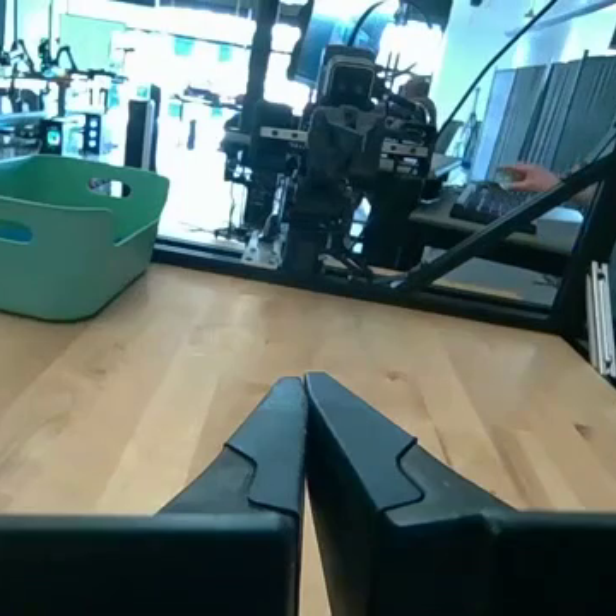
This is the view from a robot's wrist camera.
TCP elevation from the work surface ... 19 centimetres
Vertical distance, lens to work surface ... 24 centimetres
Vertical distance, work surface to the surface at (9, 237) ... 7 centimetres
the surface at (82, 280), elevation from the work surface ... 4 centimetres
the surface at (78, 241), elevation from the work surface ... 8 centimetres
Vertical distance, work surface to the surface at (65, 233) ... 9 centimetres
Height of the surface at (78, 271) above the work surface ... 5 centimetres
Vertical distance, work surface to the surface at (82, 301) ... 2 centimetres
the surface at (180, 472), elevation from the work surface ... 0 centimetres
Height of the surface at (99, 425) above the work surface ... 0 centimetres
